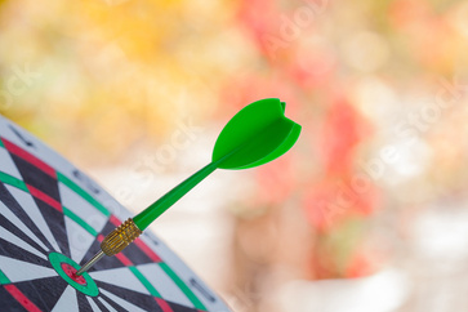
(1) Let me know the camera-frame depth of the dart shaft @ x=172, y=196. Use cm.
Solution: 47.6 centimetres
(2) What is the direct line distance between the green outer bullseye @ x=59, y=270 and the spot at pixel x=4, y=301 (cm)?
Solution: 6.1 centimetres
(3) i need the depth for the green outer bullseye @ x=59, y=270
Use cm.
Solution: 48.9 centimetres
